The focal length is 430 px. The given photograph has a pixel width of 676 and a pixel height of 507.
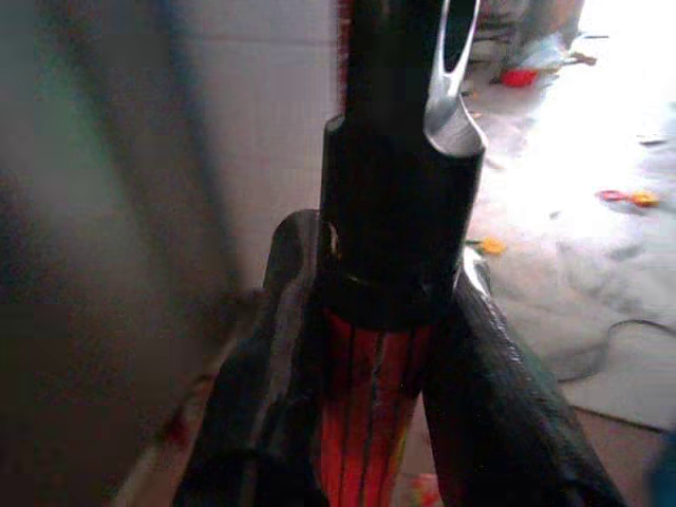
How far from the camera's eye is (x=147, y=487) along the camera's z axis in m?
0.851

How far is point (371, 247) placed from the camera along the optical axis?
6.2 cm

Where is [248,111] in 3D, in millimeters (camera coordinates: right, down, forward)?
(-187, -275, 861)

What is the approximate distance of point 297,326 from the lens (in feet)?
0.218

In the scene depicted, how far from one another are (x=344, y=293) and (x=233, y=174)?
94.2cm

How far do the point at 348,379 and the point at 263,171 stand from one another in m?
0.892

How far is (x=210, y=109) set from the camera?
886mm

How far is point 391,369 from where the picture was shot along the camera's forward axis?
7.4 cm

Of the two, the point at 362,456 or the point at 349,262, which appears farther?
the point at 362,456

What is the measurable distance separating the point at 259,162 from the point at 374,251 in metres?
0.898

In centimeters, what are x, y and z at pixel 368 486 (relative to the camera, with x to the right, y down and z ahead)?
(0.6, 5.4, 9.9)

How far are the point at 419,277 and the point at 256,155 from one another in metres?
0.894

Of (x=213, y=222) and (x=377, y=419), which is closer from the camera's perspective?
(x=377, y=419)

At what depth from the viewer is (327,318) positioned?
71 millimetres

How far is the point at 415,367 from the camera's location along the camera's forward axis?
0.249 ft

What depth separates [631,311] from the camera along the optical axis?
4.077 ft

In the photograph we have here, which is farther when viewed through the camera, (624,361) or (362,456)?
(624,361)

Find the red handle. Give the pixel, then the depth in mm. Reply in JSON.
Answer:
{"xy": [376, 421], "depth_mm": 81}
